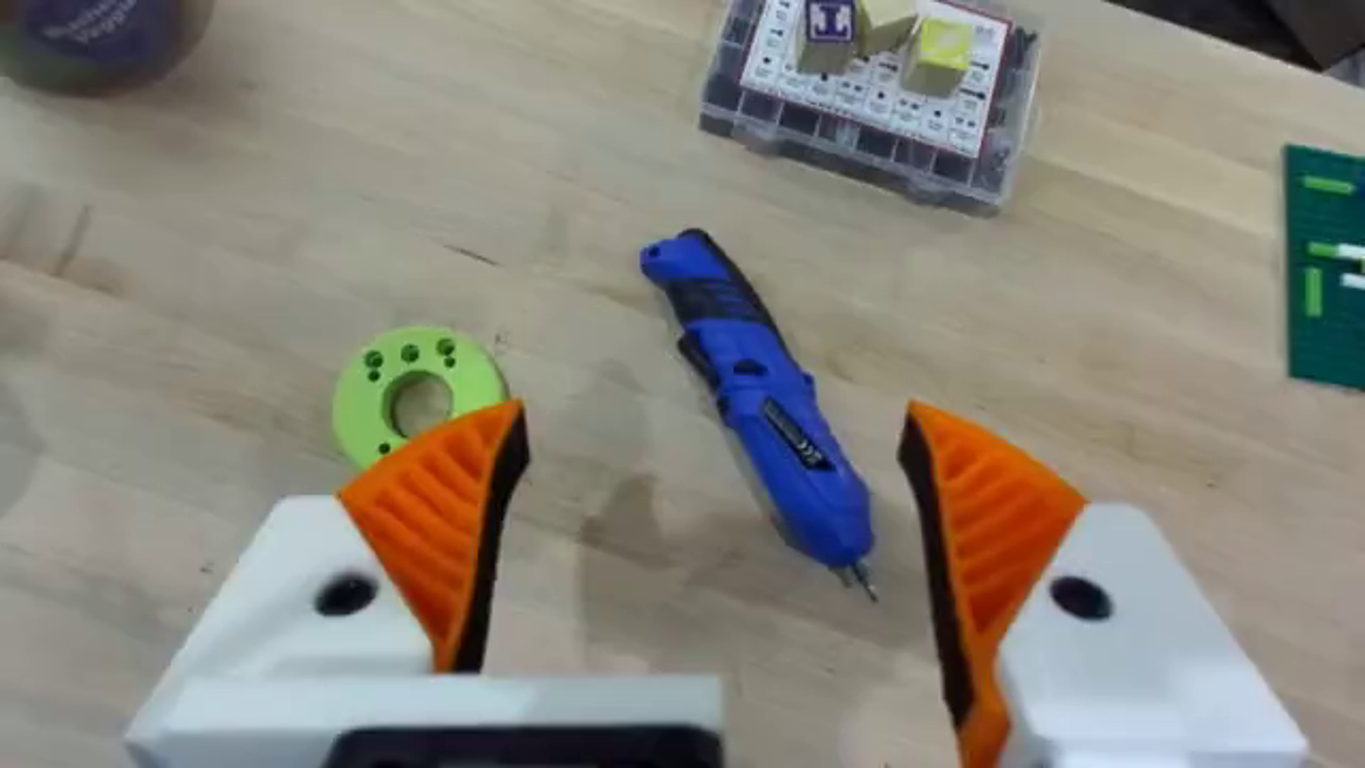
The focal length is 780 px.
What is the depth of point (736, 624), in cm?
42.5
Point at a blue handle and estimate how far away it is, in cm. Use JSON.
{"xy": [732, 344], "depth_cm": 39.9}
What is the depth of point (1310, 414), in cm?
47.8
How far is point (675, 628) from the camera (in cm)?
42.2
